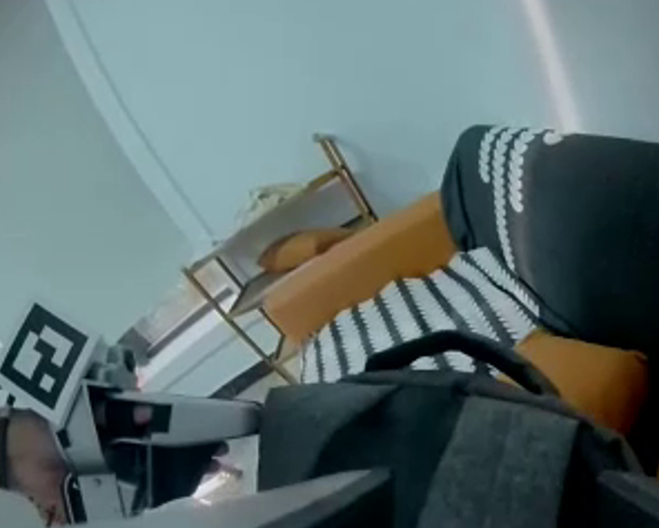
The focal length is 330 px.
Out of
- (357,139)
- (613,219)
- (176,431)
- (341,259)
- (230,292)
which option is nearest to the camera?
(176,431)

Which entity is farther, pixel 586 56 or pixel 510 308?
pixel 510 308

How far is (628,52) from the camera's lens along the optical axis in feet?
0.663

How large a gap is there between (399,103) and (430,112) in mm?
307

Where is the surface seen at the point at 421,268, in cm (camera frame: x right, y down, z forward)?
(22.8, 0.9, 84.1)

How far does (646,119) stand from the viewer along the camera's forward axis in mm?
214

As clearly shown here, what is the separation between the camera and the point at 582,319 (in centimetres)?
35.1

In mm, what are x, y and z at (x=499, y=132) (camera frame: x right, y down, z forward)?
(276, -240, 522)

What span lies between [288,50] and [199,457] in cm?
139.0

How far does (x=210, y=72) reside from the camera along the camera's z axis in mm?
1330

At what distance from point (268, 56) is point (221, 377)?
1.483 meters

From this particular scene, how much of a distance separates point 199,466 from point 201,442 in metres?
0.032

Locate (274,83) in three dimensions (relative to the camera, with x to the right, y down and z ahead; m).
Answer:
(-0.243, -0.680, 1.317)

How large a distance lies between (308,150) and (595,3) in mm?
1242

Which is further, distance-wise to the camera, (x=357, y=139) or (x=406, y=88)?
(x=357, y=139)

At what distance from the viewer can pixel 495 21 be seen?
1.327ft

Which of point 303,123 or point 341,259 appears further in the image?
point 303,123

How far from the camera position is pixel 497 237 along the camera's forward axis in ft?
1.940

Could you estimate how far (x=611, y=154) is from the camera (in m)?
0.258

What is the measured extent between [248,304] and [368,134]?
31.37 inches

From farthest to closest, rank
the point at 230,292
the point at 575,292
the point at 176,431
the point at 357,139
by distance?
the point at 230,292
the point at 357,139
the point at 575,292
the point at 176,431

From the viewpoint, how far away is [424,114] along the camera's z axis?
100.0cm

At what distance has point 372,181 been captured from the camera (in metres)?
1.406
